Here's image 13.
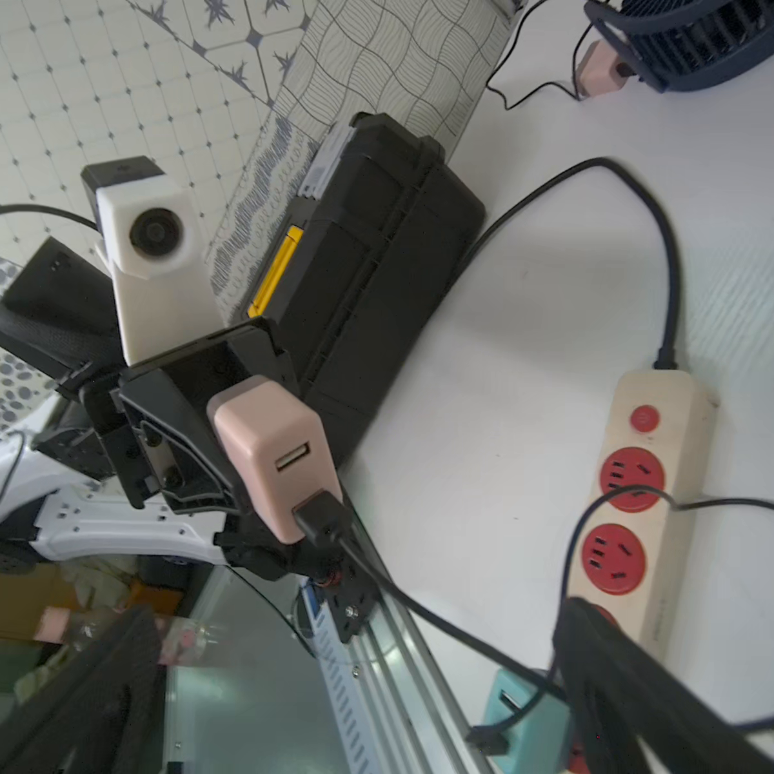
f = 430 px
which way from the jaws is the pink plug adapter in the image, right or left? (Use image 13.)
Left.
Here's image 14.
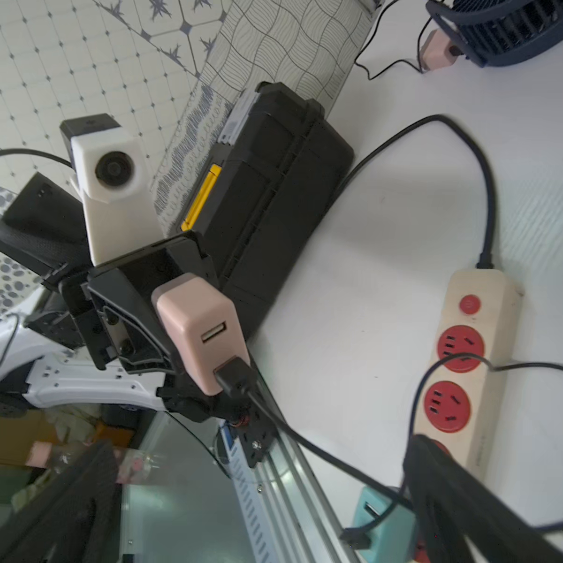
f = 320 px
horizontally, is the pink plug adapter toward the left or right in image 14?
Left.
